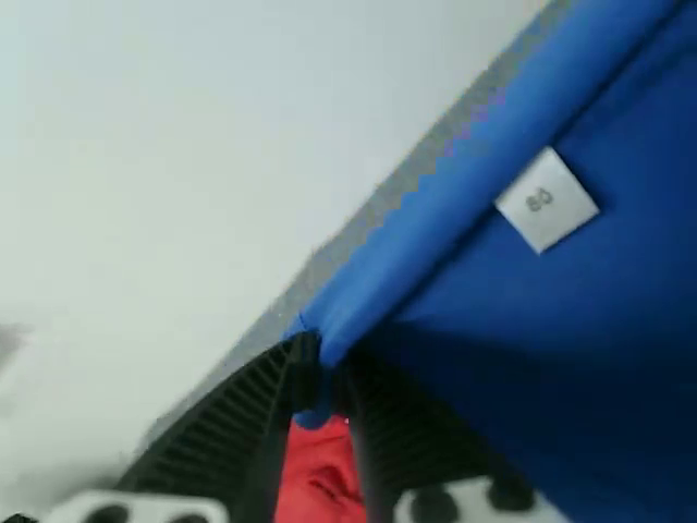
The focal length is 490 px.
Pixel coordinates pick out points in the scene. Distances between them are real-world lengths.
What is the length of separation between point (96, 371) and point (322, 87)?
416 millimetres

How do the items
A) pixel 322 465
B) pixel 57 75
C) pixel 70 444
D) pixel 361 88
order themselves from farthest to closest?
pixel 70 444 → pixel 361 88 → pixel 57 75 → pixel 322 465

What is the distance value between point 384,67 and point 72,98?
0.933ft

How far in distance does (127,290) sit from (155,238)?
2.83 inches

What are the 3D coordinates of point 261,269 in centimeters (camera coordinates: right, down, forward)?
(-10.1, 0.8, 58.2)

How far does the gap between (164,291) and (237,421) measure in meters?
0.491

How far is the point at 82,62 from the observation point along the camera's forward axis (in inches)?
15.86

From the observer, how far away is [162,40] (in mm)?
413

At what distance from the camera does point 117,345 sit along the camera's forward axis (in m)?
0.572

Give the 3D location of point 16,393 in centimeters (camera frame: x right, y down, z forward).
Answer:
(-37.8, 15.1, 56.5)

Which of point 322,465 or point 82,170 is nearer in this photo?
point 322,465

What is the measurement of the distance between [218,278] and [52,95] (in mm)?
242

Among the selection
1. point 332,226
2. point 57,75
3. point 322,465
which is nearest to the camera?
point 322,465

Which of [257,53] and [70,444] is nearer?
[257,53]

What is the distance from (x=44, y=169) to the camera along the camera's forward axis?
1.463ft

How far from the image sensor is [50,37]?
1.268 ft

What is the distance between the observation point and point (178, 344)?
23.71 inches

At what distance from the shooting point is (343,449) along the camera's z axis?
363 mm

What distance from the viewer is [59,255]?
19.44 inches

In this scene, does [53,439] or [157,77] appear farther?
[53,439]

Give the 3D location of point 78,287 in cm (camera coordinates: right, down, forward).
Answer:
(-28.0, 2.6, 51.7)

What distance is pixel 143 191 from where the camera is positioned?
1.577 ft
